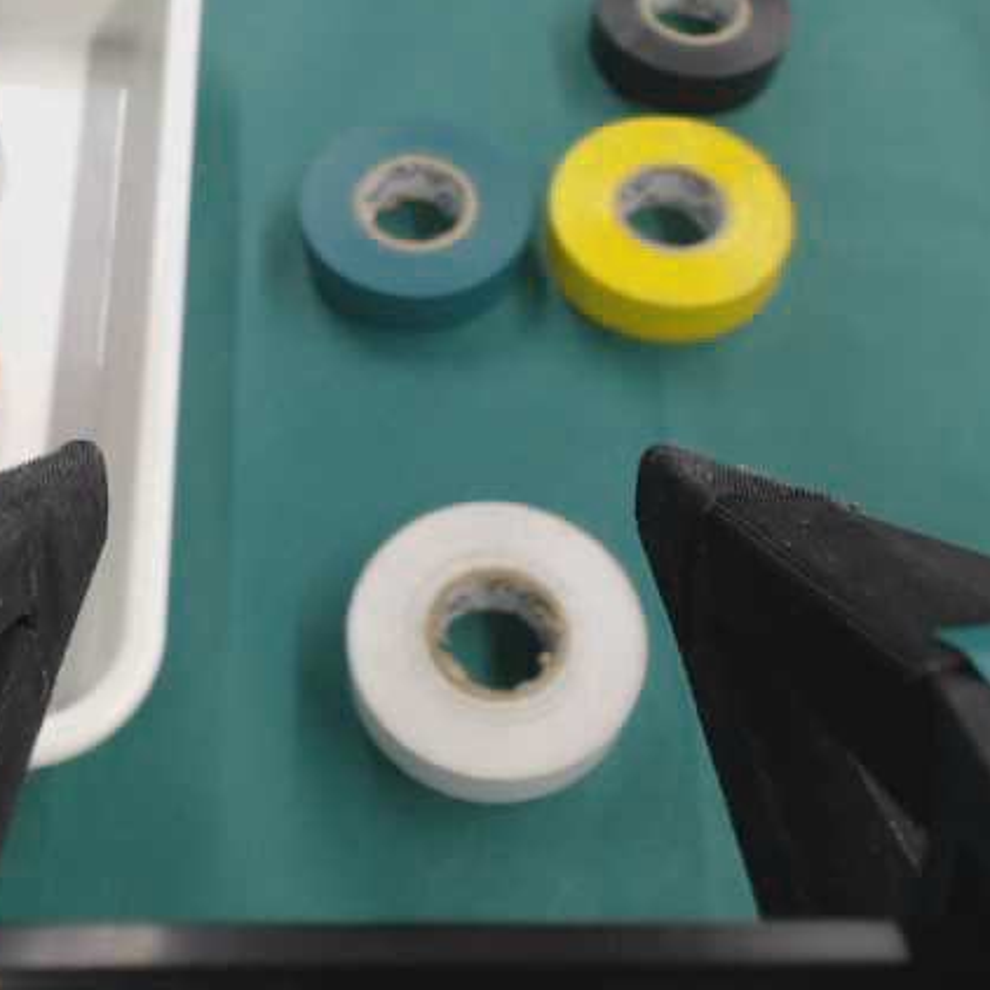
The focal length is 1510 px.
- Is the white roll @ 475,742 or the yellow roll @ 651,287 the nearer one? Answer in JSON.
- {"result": "white roll"}
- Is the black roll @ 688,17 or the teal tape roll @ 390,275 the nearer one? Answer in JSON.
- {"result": "teal tape roll"}
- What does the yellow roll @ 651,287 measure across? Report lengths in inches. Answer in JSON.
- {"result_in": 2.9}
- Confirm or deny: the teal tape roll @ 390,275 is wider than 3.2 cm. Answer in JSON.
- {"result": true}
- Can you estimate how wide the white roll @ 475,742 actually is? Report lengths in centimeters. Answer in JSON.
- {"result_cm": 7.6}
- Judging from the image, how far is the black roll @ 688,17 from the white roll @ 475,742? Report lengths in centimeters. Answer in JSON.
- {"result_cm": 28.4}
